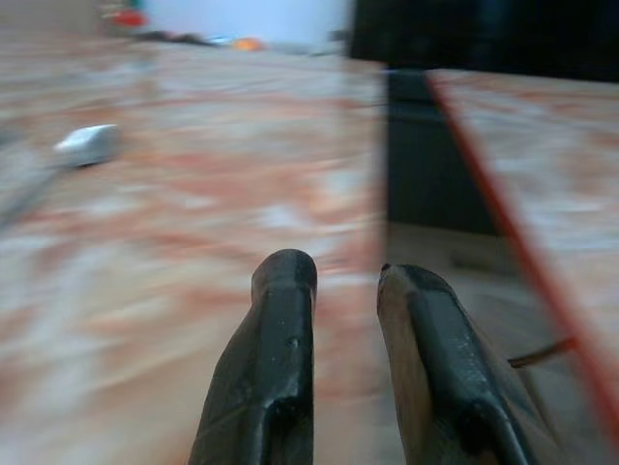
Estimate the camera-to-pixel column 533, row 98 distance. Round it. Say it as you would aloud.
Seventy-five centimetres.
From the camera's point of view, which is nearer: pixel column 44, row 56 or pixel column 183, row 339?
Pixel column 183, row 339.
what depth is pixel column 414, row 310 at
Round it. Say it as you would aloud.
Seven centimetres.
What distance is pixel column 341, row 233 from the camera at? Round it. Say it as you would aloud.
Twenty-nine centimetres.
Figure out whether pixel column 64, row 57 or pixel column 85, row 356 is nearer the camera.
Pixel column 85, row 356.
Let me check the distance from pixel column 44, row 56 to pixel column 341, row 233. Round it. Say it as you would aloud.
Eighty-three centimetres.
